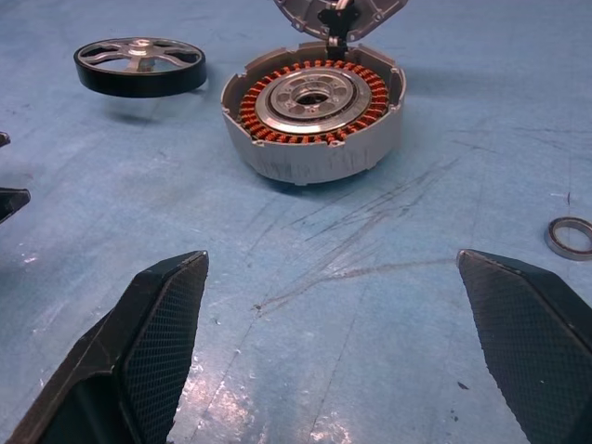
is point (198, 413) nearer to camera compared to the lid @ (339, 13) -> Yes
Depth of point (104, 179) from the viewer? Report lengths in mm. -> About 216 mm
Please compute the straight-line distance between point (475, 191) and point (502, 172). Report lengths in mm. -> About 20 mm
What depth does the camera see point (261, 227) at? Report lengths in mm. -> About 181 mm
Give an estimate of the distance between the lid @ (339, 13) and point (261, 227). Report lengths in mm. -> About 130 mm
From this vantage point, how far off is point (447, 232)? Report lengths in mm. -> About 166 mm
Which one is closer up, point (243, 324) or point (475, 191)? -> Point (243, 324)
